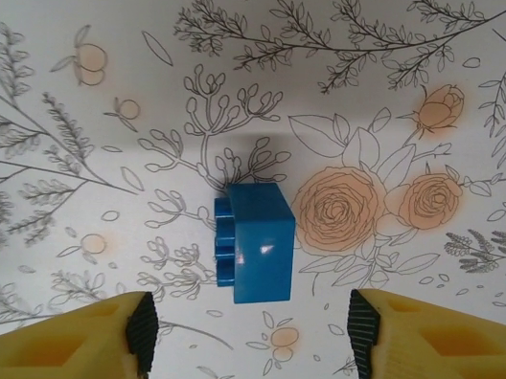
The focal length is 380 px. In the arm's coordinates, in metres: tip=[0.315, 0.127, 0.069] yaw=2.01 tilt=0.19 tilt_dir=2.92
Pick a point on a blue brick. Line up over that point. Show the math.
Blue brick: at (256, 242)
Spot straight below the gripper: (242, 256)
Gap right in the picture ≈ 0.003 m
Gap up in the picture ≈ 0.004 m
Picture right, in the arm's axes = (cos(yaw), sin(yaw)) = (cos(2.01), sin(2.01)) = (-0.425, 0.905)
Picture up, in the arm's axes = (-sin(yaw), cos(yaw)) = (-0.905, -0.425)
Move = gap right · picture right + gap up · picture up = 0.003 · (-0.425, 0.905) + 0.004 · (-0.905, -0.425) = (-0.005, 0.001) m
Goal = tip + move = (0.315, 0.127) + (-0.005, 0.001) = (0.310, 0.128) m
Length of the move = √((-0.005)² + 0.001²) = 0.005 m
Already lined up (within 0.02 m)? 0.005 < 0.02, so yes
